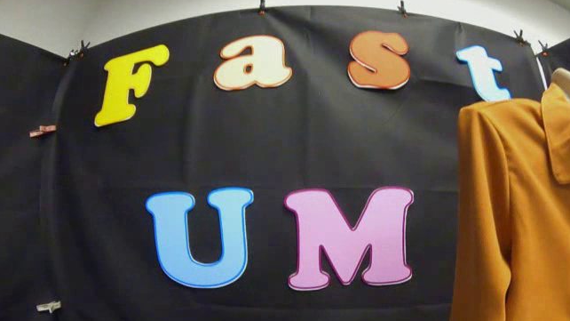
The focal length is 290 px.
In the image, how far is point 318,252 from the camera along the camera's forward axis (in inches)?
28.47

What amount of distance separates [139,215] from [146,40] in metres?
0.73

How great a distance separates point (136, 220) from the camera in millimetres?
812

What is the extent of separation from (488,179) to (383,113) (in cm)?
56.6

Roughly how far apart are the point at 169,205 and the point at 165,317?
41.8 centimetres

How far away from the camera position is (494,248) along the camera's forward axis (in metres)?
0.22

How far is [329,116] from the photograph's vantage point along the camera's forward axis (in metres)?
0.80

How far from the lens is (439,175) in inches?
28.49

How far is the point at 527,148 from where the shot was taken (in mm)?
243

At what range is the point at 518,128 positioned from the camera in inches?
10.03

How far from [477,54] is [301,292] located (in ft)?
3.53

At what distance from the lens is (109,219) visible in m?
0.82

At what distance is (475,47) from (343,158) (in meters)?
0.71

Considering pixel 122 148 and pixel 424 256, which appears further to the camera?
pixel 122 148

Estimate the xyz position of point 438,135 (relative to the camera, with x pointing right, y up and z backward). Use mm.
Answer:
(429, 101, -752)

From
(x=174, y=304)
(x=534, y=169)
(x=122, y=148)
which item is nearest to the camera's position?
(x=534, y=169)

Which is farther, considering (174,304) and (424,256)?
(174,304)

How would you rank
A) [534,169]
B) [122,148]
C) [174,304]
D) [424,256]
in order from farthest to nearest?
[122,148] → [174,304] → [424,256] → [534,169]

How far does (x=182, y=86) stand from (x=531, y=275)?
972 millimetres

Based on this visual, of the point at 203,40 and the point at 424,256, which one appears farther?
the point at 203,40

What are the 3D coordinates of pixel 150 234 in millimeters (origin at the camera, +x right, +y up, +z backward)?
(-420, -235, -801)

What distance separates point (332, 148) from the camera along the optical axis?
783mm

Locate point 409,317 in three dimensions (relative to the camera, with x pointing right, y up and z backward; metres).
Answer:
(0.348, -0.493, -0.643)
